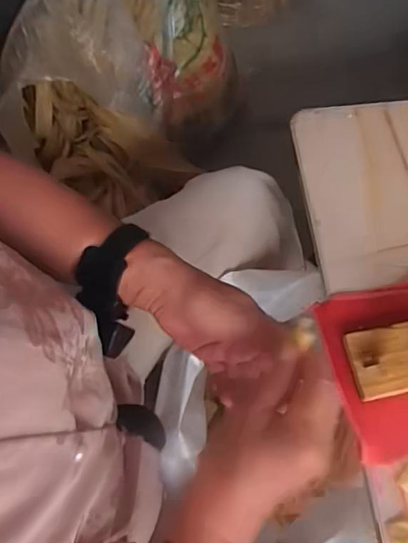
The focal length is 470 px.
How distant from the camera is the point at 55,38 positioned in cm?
73.2

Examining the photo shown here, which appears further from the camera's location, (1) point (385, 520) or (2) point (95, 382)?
(1) point (385, 520)

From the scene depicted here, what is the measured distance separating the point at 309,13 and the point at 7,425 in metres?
1.266

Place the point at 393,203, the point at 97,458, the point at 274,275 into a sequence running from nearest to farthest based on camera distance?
the point at 97,458 → the point at 393,203 → the point at 274,275

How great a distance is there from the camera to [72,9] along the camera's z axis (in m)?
0.761

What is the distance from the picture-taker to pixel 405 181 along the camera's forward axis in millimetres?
517

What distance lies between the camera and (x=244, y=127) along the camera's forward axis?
3.980 ft

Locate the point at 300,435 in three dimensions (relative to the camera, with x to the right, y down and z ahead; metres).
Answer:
(0.059, 0.098, 0.280)

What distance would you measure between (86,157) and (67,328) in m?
0.620

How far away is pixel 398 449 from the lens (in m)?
0.401

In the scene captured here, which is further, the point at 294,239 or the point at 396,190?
the point at 294,239

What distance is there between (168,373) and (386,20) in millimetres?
1482

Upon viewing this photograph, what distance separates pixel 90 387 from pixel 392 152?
423 millimetres

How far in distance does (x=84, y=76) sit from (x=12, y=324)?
565mm

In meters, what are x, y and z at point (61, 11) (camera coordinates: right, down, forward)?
(-0.217, -0.401, 0.729)

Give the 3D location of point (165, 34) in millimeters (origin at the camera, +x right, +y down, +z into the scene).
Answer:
(-68, -429, 839)

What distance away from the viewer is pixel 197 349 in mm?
411

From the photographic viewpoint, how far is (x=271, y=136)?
1203mm

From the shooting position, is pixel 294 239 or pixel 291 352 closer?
pixel 291 352

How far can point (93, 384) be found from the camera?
0.338m

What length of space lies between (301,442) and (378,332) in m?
0.184

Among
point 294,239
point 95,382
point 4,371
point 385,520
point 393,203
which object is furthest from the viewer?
point 294,239

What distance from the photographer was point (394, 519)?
0.380 m
